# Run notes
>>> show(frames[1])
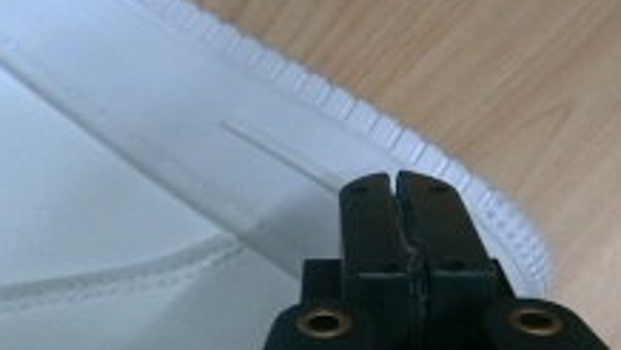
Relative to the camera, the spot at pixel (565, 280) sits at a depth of 20.4 cm.
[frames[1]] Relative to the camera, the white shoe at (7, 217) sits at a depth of 18.2 cm.
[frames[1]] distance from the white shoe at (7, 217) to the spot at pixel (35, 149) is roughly 2.1 cm
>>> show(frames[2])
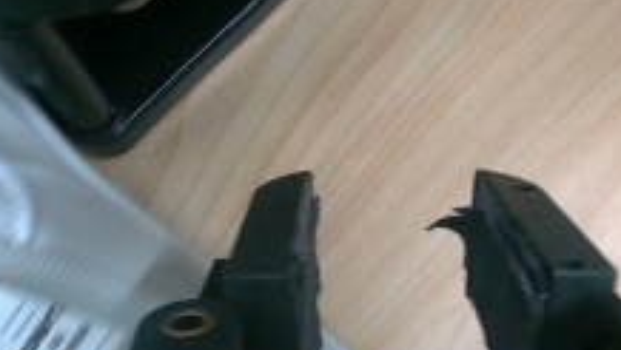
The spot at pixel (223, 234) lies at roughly 21.6 cm from the camera.
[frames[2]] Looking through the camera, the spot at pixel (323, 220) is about 21.8 cm away.
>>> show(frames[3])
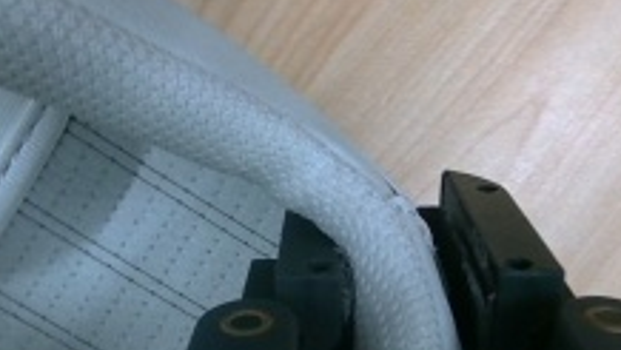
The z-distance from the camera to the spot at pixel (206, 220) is 15.2 cm.
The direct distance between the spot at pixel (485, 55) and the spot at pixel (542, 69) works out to 1.6 cm.
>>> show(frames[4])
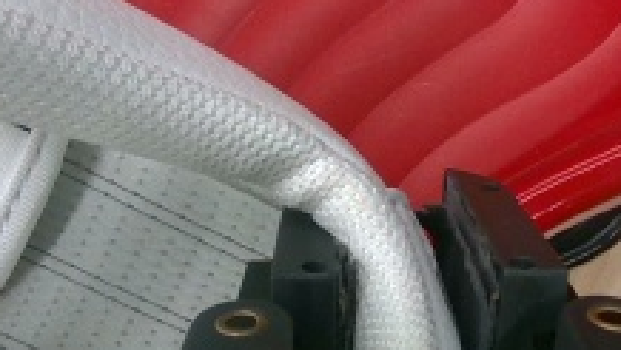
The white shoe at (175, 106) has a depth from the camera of 9.2 cm.
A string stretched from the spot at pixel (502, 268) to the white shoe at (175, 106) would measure 5.1 cm.
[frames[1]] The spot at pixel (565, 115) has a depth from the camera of 21.9 cm.
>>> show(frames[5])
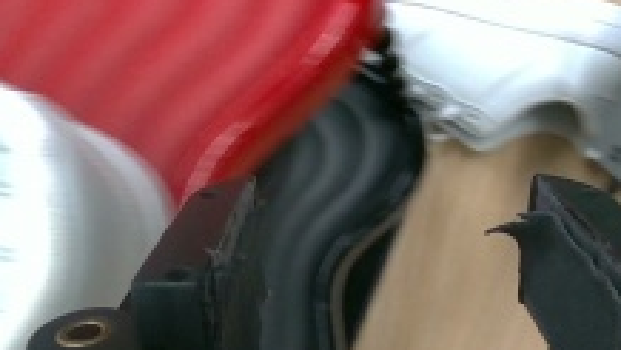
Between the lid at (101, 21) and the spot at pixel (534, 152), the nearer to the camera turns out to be the lid at (101, 21).
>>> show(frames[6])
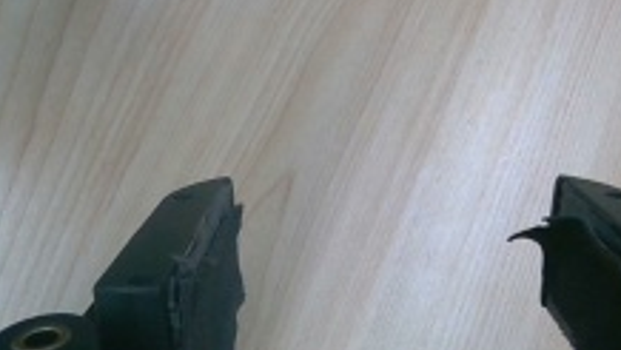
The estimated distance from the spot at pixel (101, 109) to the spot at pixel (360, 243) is 9.9 cm.
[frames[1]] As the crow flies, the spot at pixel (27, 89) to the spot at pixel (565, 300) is 18.1 cm.
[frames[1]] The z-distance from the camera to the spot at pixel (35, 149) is 18.4 cm.
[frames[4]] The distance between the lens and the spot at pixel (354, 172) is 9.7 cm.
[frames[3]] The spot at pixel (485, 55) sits 16.1 cm from the camera.
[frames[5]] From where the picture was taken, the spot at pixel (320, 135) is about 44.4 cm away.
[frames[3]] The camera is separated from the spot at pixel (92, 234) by 15.0 cm.
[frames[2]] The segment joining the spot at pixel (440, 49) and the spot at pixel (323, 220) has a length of 7.9 cm.
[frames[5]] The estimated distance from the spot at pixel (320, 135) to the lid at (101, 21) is 21.6 cm.
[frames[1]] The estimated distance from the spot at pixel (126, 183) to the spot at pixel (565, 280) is 14.5 cm.
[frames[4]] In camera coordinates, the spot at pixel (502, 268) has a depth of 7.9 cm.
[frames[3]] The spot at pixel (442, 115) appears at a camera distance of 15.9 cm.
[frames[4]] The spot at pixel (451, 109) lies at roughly 17.6 cm from the camera.
